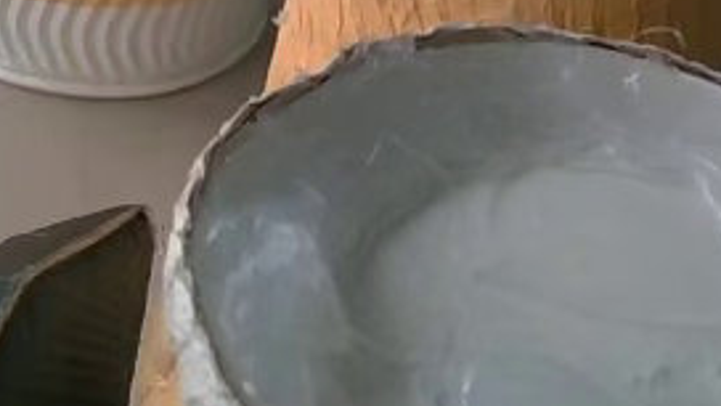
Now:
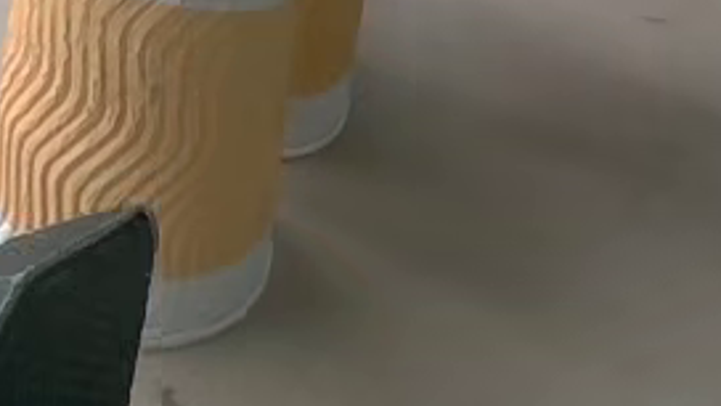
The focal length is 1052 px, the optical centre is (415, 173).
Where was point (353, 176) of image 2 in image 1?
hidden
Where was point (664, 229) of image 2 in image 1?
out of view
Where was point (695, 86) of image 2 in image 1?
out of view
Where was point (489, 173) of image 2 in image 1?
out of view
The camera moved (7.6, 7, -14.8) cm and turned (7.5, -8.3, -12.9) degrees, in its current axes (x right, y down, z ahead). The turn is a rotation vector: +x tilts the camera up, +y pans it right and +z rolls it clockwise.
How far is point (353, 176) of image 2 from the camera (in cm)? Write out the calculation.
Match in image 1: hidden, so can't triangulate
Depth by eye ≈ 30.0 cm
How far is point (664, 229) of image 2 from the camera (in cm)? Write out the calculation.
Match in image 1: out of view, so can't triangulate
Depth by eye ≈ 32.0 cm
